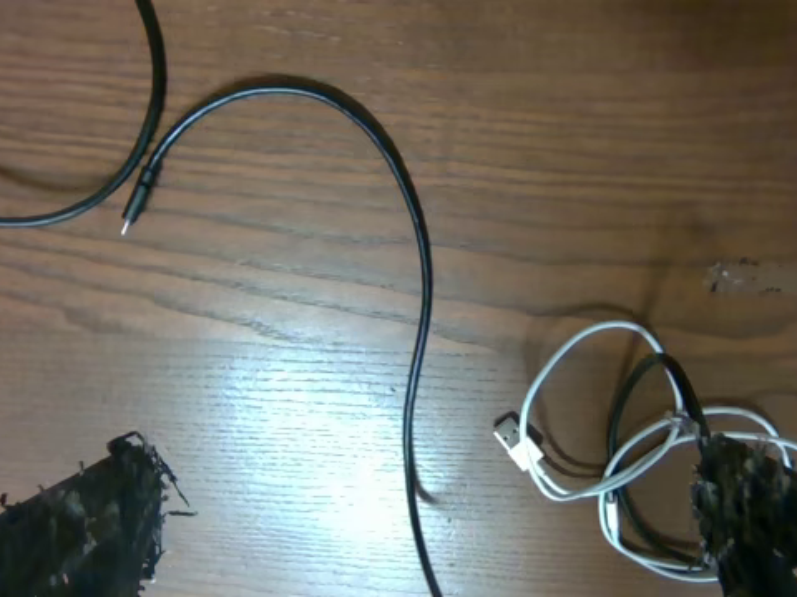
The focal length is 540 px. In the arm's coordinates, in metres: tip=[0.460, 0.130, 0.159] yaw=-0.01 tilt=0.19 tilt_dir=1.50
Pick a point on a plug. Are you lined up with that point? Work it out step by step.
Plug: at (517, 441)
Going straight down, the gripper lands at: (412, 288)
Gap right in the picture ≈ 0.055 m
Gap up in the picture ≈ -0.081 m
Picture right, in the arm's axes = (cos(yaw), sin(yaw)) = (cos(-0.01), sin(-0.01)) = (1.000, -0.010)
Picture up, in the arm's axes = (-sin(yaw), cos(yaw)) = (0.010, 1.000)
Move = gap right × picture right + gap up × picture up = 0.055 × (1.000, -0.010) + (-0.081) × (0.010, 1.000) = (0.054, -0.082) m
New position = tip + move = (0.460, 0.130) + (0.054, -0.082) = (0.514, 0.048) m
Length of the move = √(0.054² + (-0.082)²) = 0.098 m
Lined up (within 0.02 m)? 0.098 ≥ 0.02, so no
